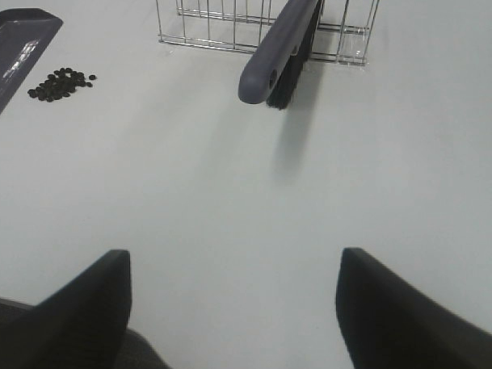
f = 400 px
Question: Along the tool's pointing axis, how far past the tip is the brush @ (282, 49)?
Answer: 0.271 metres

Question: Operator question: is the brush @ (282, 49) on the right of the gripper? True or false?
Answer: True

